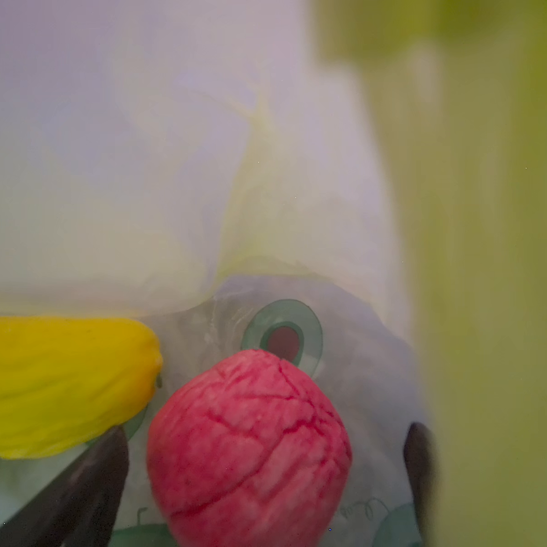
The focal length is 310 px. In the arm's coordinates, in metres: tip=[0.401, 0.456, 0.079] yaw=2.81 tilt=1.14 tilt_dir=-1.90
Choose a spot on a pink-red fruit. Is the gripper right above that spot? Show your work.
Pink-red fruit: pixel (250, 450)
Spot straight below the gripper: (259, 441)
Error right in the image ≈ -0.003 m
Error up in the image ≈ -0.003 m
Image right, in the arm's axes = (cos(yaw), sin(yaw)) = (cos(2.81), sin(2.81)) = (-0.946, 0.326)
Image up, in the arm's axes = (-sin(yaw), cos(yaw)) = (-0.326, -0.946)
Move = error right * image right + error up * image up = -0.003 * (-0.946, 0.326) + (-0.003) * (-0.326, -0.946) = (0.004, 0.002) m
Goal = tip + move = (0.401, 0.456) + (0.004, 0.002) = (0.405, 0.458) m
Length of the move = sqrt(0.004^2 + 0.002^2) = 0.004 m
Lined up (within 0.02 m)? 0.004 < 0.02, so yes
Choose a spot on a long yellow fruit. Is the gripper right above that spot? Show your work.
Long yellow fruit: pixel (8, 383)
Spot straight below the gripper: (259, 441)
Error right in the image ≈ -0.095 m
Error up in the image ≈ 0.020 m
Image right, in the arm's axes = (cos(yaw), sin(yaw)) = (cos(2.81), sin(2.81)) = (-0.946, 0.326)
Image up, in the arm's axes = (-sin(yaw), cos(yaw)) = (-0.326, -0.946)
Move = error right * image right + error up * image up = -0.095 * (-0.946, 0.326) + 0.020 * (-0.326, -0.946) = (0.083, -0.050) m
Goal = tip + move = (0.401, 0.456) + (0.083, -0.050) = (0.484, 0.406) m
Length of the move = sqrt(0.083^2 + (-0.050)^2) = 0.097 m
Lined up (within 0.02 m)? 0.097 >= 0.02, so no
